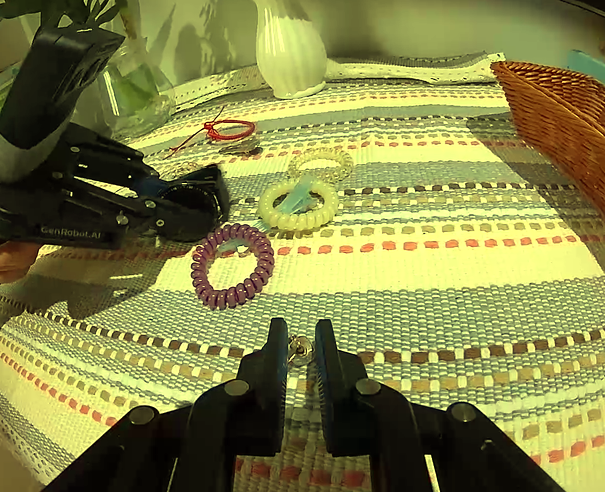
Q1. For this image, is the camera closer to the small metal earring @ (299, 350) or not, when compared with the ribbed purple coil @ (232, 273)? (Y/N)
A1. Y

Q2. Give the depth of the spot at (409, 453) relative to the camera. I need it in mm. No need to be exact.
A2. ~51 mm

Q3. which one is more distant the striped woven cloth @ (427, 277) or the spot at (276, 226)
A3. the spot at (276, 226)

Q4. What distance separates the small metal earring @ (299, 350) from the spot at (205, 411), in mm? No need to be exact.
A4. ~80 mm

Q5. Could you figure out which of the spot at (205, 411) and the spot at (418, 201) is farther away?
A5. the spot at (418, 201)

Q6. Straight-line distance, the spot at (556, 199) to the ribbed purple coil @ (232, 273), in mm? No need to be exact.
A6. ~237 mm

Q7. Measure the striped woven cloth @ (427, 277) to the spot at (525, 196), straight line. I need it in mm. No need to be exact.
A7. ~111 mm

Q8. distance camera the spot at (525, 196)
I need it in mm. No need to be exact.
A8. ~179 mm

